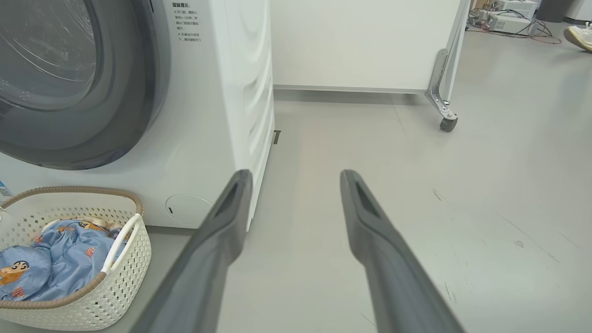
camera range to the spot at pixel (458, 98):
1242 millimeters.
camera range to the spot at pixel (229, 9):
397 millimeters.
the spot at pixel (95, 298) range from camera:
408 millimeters.
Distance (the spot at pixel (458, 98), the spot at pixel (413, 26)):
438 millimeters.
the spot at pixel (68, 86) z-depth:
451 millimeters.
